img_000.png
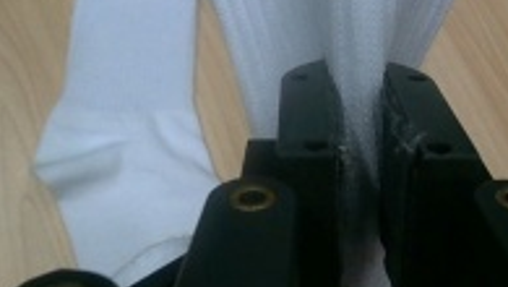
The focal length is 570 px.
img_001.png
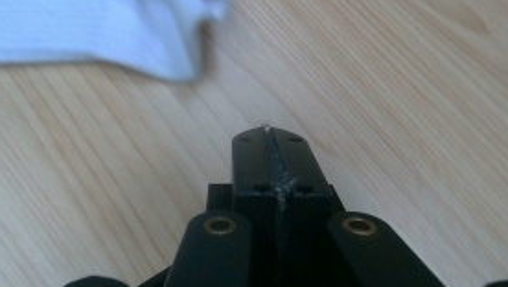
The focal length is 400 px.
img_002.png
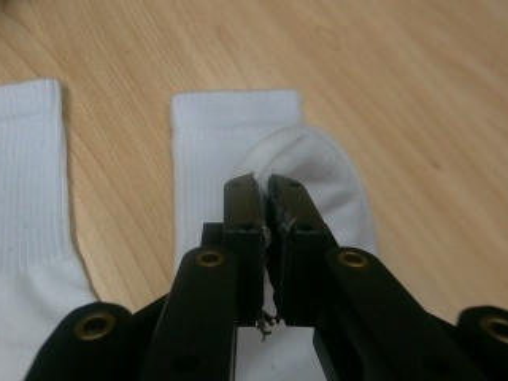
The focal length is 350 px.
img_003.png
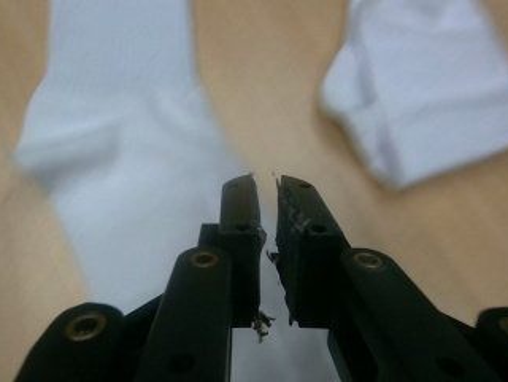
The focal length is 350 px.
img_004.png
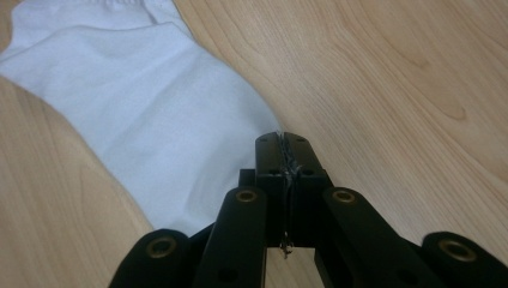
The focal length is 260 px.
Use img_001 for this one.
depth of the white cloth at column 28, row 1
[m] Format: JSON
{"estimate_m": 0.144}
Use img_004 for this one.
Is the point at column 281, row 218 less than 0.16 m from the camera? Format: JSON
{"estimate": true}
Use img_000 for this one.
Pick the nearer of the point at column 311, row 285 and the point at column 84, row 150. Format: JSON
{"estimate": "point at column 311, row 285"}
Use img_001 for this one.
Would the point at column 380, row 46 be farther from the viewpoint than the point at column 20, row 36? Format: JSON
{"estimate": true}
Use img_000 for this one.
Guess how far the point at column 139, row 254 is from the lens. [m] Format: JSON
{"estimate_m": 0.288}
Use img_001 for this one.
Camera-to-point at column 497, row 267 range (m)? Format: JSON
{"estimate_m": 0.146}
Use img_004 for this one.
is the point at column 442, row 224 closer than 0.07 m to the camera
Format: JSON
{"estimate": false}
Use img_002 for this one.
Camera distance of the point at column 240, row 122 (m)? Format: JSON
{"estimate_m": 0.192}
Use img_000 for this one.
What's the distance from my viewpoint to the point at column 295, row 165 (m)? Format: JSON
{"estimate_m": 0.077}
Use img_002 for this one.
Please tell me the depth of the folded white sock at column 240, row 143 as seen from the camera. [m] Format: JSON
{"estimate_m": 0.188}
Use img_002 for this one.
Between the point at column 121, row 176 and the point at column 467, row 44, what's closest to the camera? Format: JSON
{"estimate": "point at column 121, row 176"}
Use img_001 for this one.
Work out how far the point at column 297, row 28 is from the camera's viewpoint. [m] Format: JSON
{"estimate_m": 0.163}
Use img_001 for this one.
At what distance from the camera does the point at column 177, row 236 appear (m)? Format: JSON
{"estimate_m": 0.128}
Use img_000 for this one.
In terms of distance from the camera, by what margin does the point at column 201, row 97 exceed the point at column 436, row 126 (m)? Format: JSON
{"estimate_m": 0.245}
